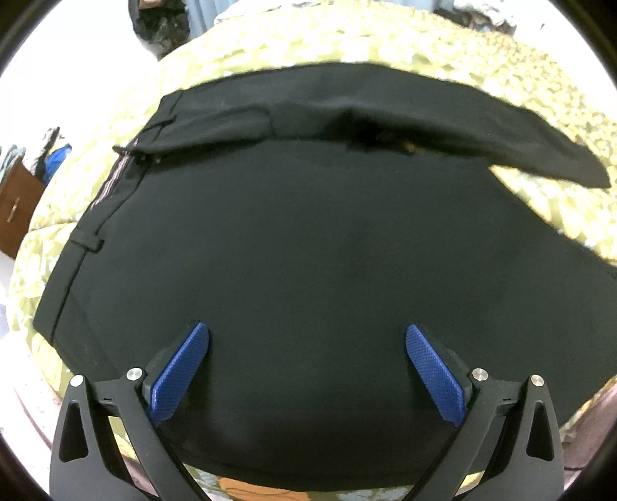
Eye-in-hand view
Along the camera's viewing axis, pixel (187, 138) is 16.9 centimeters out.
The picture puts pixel (182, 192) at a depth of 15.1 centimeters.
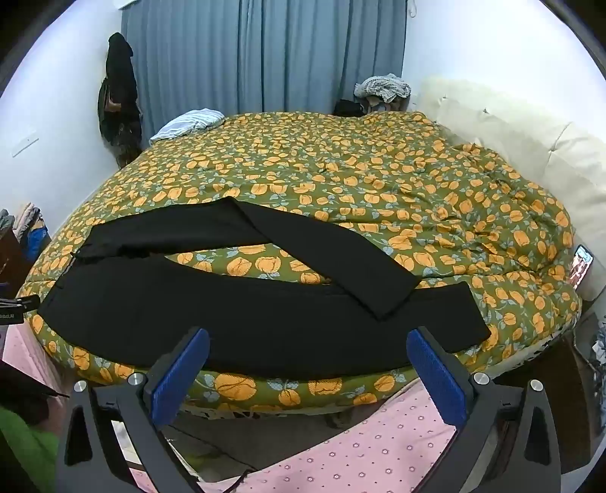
Along the camera's viewing axis, pixel (293, 304) is 36.0 centimeters out.
The picture puts pixel (442, 108) at a depth of 100.5 centimeters.
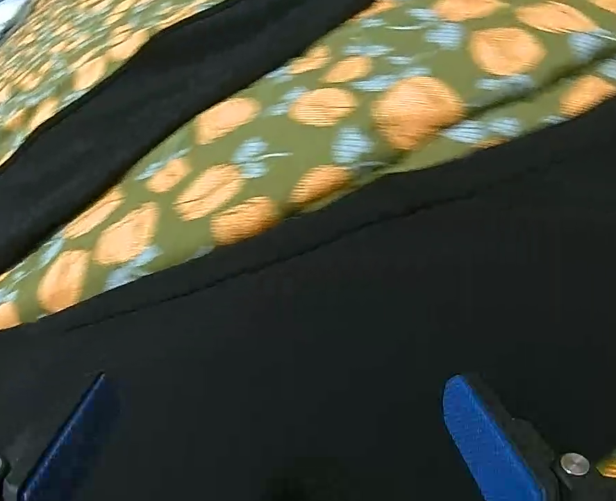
Along the camera's viewing axis, pixel (246, 159) is 24.6 centimeters out.
The picture puts pixel (87, 248) at a depth of 25.6 centimeters.
